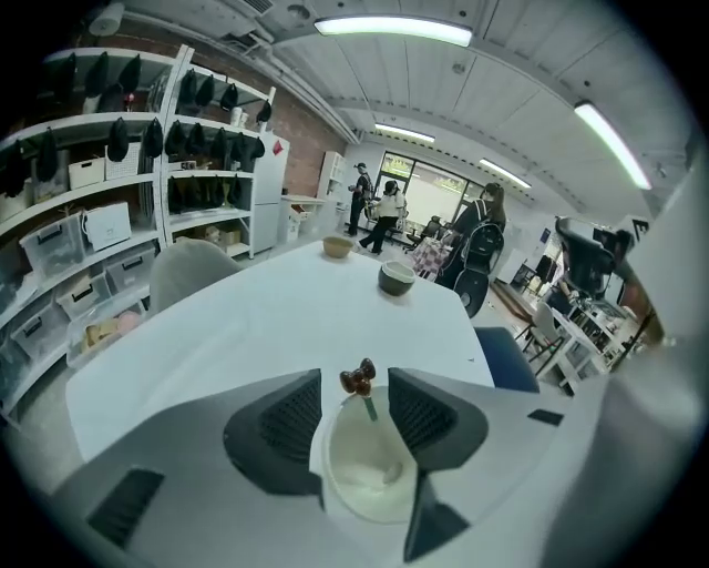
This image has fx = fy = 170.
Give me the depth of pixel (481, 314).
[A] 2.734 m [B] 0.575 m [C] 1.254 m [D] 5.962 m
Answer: A
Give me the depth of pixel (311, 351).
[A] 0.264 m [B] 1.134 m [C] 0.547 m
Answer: A
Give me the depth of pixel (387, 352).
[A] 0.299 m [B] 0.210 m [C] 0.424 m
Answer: A
